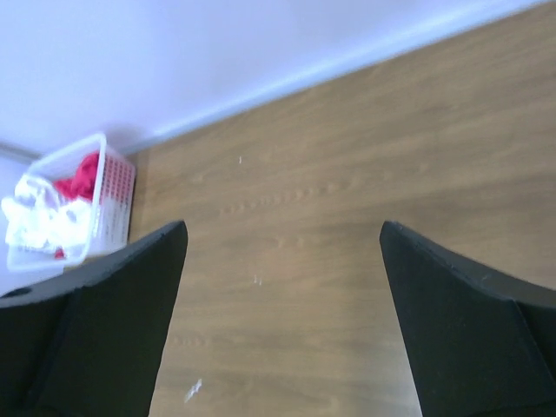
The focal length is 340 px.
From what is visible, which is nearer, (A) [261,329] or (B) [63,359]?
(B) [63,359]

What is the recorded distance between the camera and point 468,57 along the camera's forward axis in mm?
448

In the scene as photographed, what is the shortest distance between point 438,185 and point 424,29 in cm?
21.4

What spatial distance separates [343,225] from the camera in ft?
1.493

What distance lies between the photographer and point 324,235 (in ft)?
1.530

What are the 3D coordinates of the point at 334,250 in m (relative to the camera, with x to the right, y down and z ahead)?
(0.071, 0.061, 0.453)

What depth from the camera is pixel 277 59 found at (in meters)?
0.494

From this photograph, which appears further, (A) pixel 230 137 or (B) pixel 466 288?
(A) pixel 230 137

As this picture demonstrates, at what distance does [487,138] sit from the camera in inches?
16.01

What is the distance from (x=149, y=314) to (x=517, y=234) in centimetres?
38.2

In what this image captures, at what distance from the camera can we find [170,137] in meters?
0.717

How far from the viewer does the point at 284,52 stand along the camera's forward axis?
1.581 ft

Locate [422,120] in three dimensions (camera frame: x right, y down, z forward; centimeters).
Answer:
(19.3, -11.6, 45.8)

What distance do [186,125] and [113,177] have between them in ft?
0.624

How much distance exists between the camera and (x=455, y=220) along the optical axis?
384 millimetres

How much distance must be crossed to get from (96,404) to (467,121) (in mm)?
475

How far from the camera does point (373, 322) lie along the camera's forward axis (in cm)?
40.1

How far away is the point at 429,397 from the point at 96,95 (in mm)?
641

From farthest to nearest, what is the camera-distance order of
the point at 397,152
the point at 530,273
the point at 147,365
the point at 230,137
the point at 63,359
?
1. the point at 230,137
2. the point at 397,152
3. the point at 530,273
4. the point at 147,365
5. the point at 63,359

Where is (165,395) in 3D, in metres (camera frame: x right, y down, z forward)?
(-0.195, 0.319, 0.547)

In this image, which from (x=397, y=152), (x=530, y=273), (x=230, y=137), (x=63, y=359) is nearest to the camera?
(x=63, y=359)

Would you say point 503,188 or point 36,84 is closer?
point 503,188

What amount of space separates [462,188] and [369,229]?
120 mm
